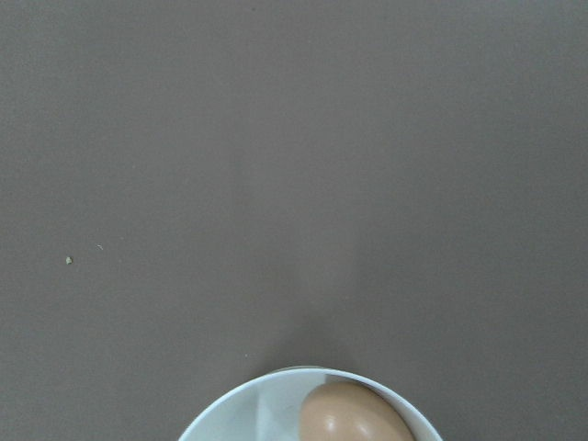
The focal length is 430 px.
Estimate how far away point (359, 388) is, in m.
0.186
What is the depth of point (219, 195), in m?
0.215
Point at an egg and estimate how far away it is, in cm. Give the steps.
Location: (340, 411)
Opposite edges: (300, 411), (396, 411)
Size in pixels = 396 − 300 = 96 px
Physical size ≈ 4.0 cm
Distance = focal length × physical size / size in pixels = 430 × 4.0 / 96 = 17.9 cm
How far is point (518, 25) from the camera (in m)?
0.223
